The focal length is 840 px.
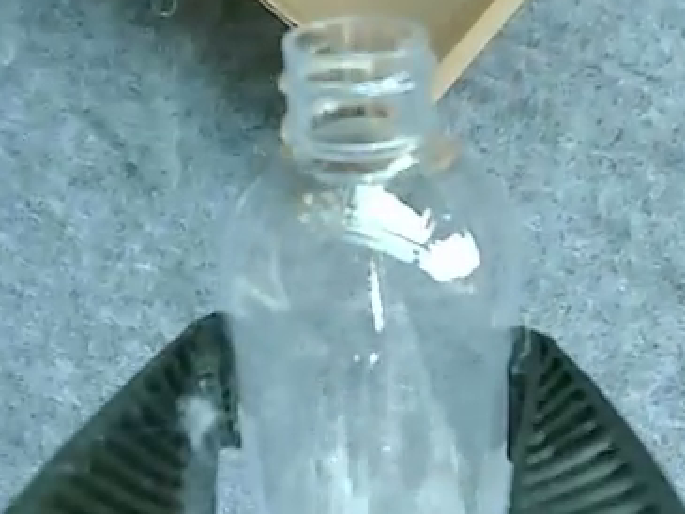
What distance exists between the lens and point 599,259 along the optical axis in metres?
0.243

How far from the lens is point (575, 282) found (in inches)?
9.62

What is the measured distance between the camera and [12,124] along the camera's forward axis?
235 millimetres

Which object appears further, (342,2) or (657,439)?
(657,439)

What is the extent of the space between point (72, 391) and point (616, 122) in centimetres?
17.2

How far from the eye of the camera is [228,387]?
0.382ft

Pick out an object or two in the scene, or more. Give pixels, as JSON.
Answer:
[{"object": "bottle", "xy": [363, 250]}]

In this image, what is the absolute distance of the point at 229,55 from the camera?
0.234 meters

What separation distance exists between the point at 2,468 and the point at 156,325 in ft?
0.192

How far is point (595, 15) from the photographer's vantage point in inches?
9.20

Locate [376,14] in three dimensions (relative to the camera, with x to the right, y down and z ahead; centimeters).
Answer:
(0.9, -6.8, 23.1)

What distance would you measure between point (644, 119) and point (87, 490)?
195mm

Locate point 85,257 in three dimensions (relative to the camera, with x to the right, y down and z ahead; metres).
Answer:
(-0.071, 0.000, 0.241)

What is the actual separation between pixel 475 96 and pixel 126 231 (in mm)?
105

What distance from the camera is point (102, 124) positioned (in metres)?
0.236

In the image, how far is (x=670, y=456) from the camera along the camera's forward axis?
252 millimetres
